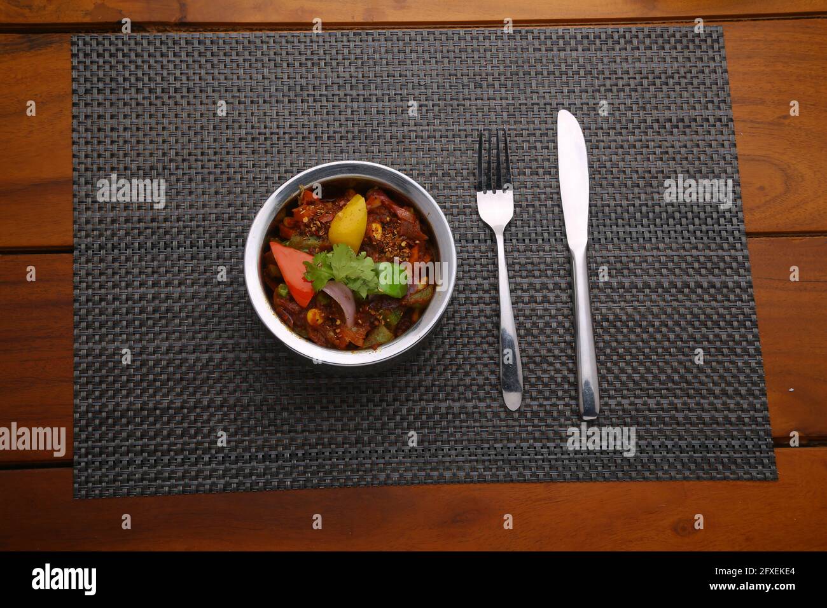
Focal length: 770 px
Operator: What's the 3D distance the woven placemat @ (419, 126) to the knife @ (577, 249)?
Robot: 0.139 metres.
Operator: How far is the point at (182, 69) away from the steel bowl @ (393, 187)?
Robot: 0.185 metres.
Operator: Give me the depth of the fork @ (499, 221).
Robot: 0.528 metres.
Operator: Not the pixel distance, the real one: how far is the fork @ (499, 221) from the point at (506, 227)?
Robot: 0.008 metres.
Operator: Which is farther away in this picture, the woven placemat @ (419, 126) or the tomato wedge @ (294, 271)?
Robot: The woven placemat.
Operator: Would the point at (535, 454) be more than 0.8 metres from the camera in this shot? Yes or no?
Robot: No.
Operator: How far are the tomato wedge @ (294, 271) and the fork handle @ (509, 338) from each other?
Robot: 0.150 metres.
Operator: Estimate depth: the fork handle @ (509, 338).
Robot: 0.515 metres.
